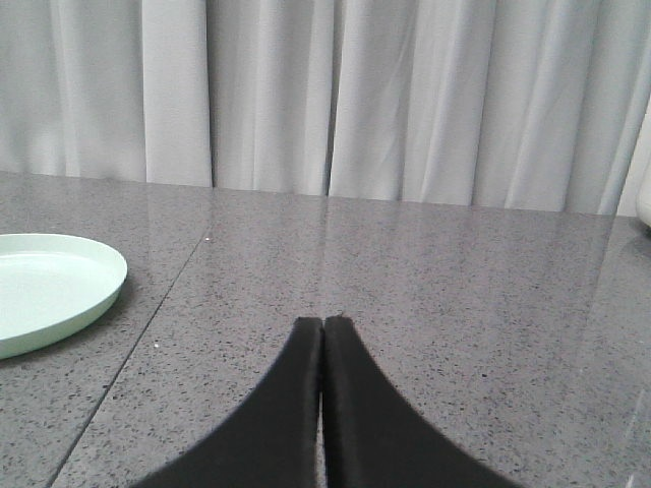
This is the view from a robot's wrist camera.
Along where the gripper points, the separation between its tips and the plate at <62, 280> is 0.271 metres.
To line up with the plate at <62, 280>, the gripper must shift left.
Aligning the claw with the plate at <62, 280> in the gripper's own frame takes 0.212 metres to the left and 0.118 metres down.
